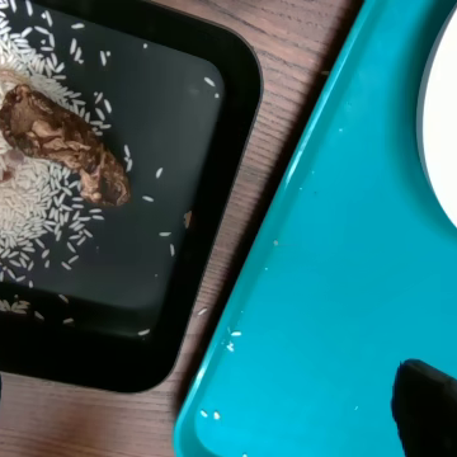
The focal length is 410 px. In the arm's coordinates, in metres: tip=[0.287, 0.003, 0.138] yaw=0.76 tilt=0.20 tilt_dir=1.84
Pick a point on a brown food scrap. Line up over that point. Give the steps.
Brown food scrap: at (65, 140)
Spot straight below the gripper: (172, 220)
Offset right in the image ≈ -0.051 m
Offset up in the image ≈ 0.045 m
Image right, in the arm's axes = (cos(yaw), sin(yaw)) = (cos(0.76), sin(0.76)) = (0.725, 0.689)
Image up, in the arm's axes = (-sin(yaw), cos(yaw)) = (-0.689, 0.725)
Move = offset right × image right + offset up × image up = -0.051 × (0.725, 0.689) + 0.045 × (-0.689, 0.725) = (-0.068, -0.003) m
New position = tip + move = (0.287, 0.003) + (-0.068, -0.003) = (0.219, 0.000) m
Length of the move = √((-0.068)² + (-0.003)²) = 0.068 m
Lined up to begin with (within 0.02 m)? 0.068 ≥ 0.02, so no
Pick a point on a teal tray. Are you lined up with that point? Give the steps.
Teal tray: at (348, 279)
Spot straight below the gripper: (172, 220)
Offset right in the image ≈ 0.109 m
Offset up in the image ≈ -0.040 m
Image right, in the arm's axes = (cos(yaw), sin(yaw)) = (cos(0.76), sin(0.76)) = (0.725, 0.689)
Image up, in the arm's axes = (-sin(yaw), cos(yaw)) = (-0.689, 0.725)
Move = offset right × image right + offset up × image up = 0.109 × (0.725, 0.689) + (-0.040) × (-0.689, 0.725) = (0.107, 0.046) m
New position = tip + move = (0.287, 0.003) + (0.107, 0.046) = (0.394, 0.049) m
Length of the move = √(0.107² + 0.046²) = 0.116 m
Lined up (within 0.02 m)? 0.116 ≥ 0.02, so no
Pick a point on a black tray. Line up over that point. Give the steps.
Black tray: at (170, 292)
Spot straight below the gripper: (172, 220)
Offset right in the image ≈ -0.002 m
Offset up in the image ≈ -0.044 m
Image right, in the arm's axes = (cos(yaw), sin(yaw)) = (cos(0.76), sin(0.76)) = (0.725, 0.689)
Image up, in the arm's axes = (-sin(yaw), cos(yaw)) = (-0.689, 0.725)
Move = offset right × image right + offset up × image up = -0.002 × (0.725, 0.689) + (-0.044) × (-0.689, 0.725) = (0.029, -0.033) m
New position = tip + move = (0.287, 0.003) + (0.029, -0.033) = (0.316, -0.030) m
Length of the move = √(0.029² + (-0.033)²) = 0.044 m
Lined up to begin with (within 0.02 m)? 0.044 ≥ 0.02, so no
